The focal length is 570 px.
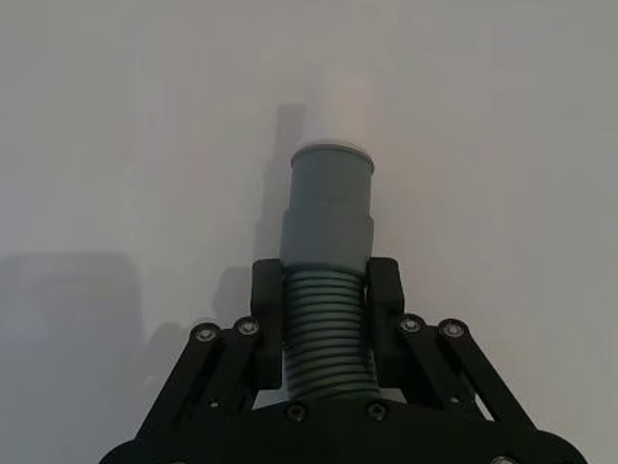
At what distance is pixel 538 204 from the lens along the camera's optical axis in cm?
19.6

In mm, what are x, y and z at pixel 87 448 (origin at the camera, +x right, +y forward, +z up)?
(-65, 168, -63)

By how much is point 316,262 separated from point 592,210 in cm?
10.1

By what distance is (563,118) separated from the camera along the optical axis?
0.209 m

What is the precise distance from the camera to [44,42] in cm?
22.7

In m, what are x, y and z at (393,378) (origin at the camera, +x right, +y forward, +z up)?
(0.022, 0.151, -0.038)

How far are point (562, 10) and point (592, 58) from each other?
0.026m

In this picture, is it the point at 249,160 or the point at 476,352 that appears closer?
the point at 476,352

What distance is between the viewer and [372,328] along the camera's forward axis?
0.517ft

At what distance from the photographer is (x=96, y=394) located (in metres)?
0.174

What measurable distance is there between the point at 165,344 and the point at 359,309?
6.3 cm

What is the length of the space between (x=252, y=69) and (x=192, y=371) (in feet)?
0.413

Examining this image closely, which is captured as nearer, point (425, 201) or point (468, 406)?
point (468, 406)

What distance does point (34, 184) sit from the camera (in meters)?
0.202

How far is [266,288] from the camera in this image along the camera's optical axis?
0.160 metres

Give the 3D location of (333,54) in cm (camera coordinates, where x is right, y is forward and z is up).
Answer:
(1.0, 22.3, 7.0)

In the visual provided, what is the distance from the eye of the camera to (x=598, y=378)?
0.174 meters

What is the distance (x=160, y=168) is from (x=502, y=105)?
0.128 metres

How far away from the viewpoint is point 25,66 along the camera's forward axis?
0.223 m

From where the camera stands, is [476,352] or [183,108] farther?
[183,108]

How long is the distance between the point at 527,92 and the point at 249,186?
110 millimetres
